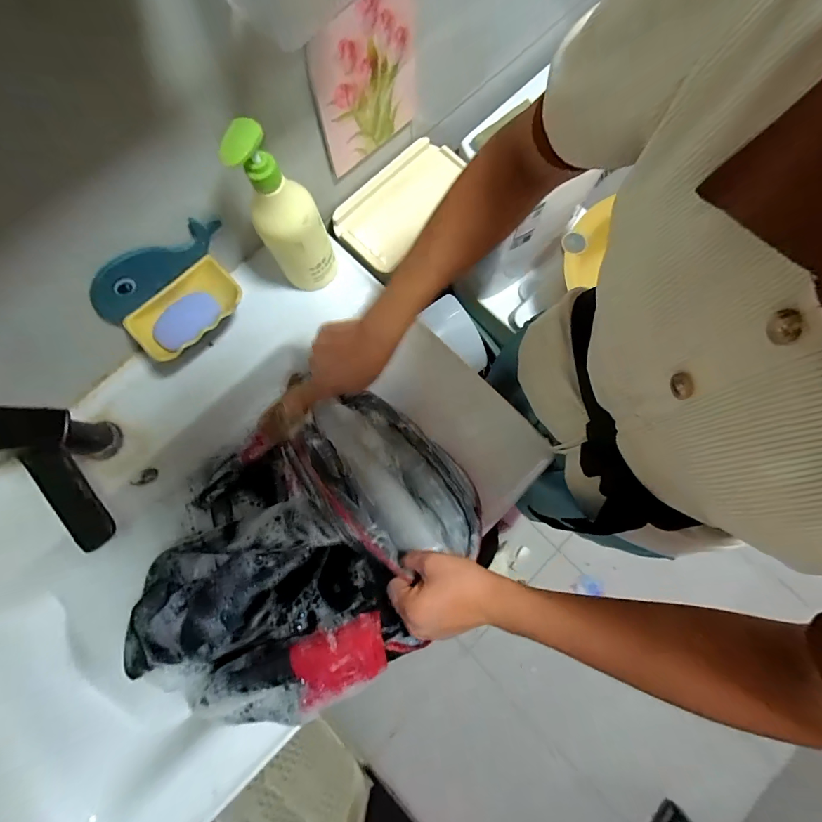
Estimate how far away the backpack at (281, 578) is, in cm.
48.2
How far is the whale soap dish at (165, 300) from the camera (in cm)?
44.5
